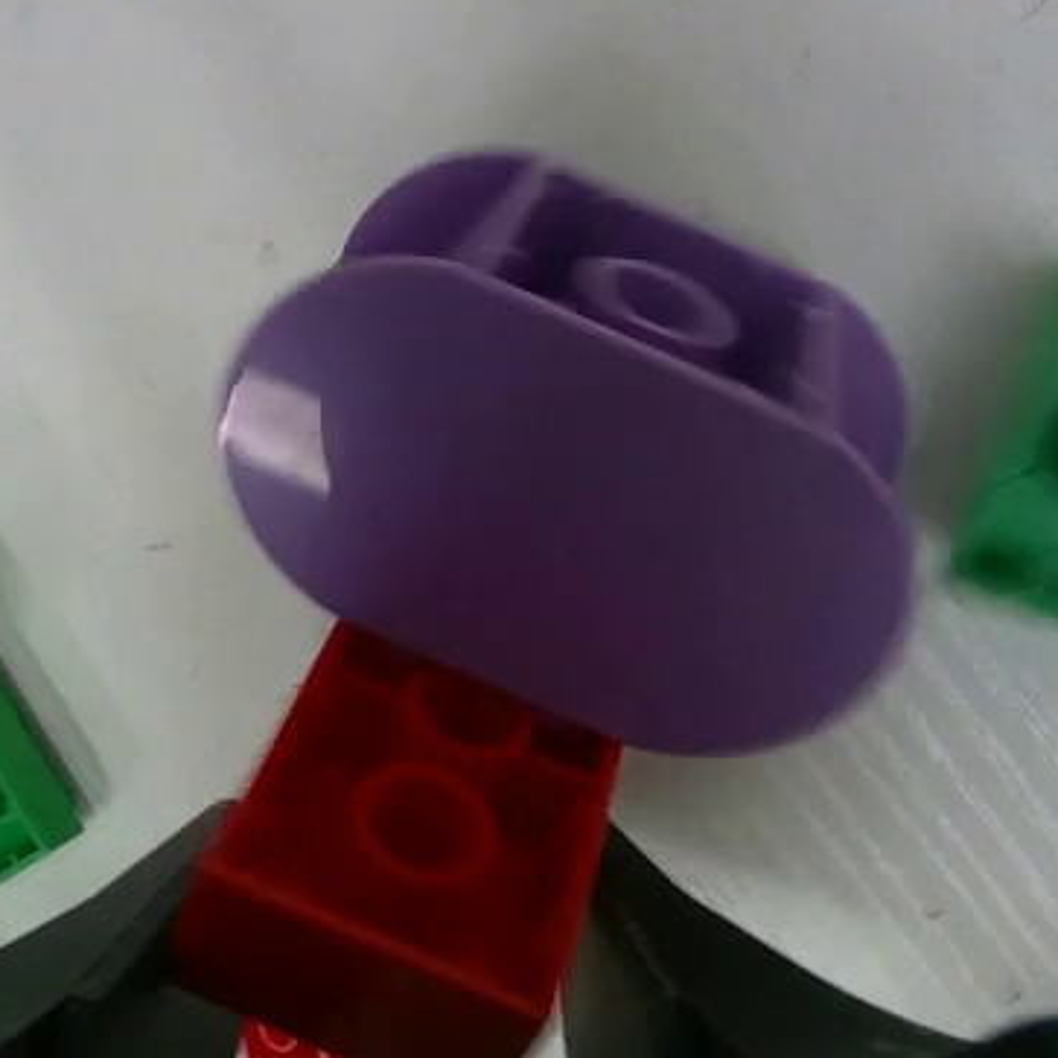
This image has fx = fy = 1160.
Input: Which vertical direction in the image is the small red lego at (389, 896) from the purple round lego at (569, 444)? Choose up or down.
1. down
2. up
Output: 1
Input: Left or right: which way does the purple round lego at (569, 444) travel to reach the small red lego at (389, 896) in this shot?
1. left
2. right
Output: 1
Input: Is the purple round lego at (569, 444) narrow enough to fit between gripper fingers that open to 7 centimetres?
1. No
2. Yes
Output: 2
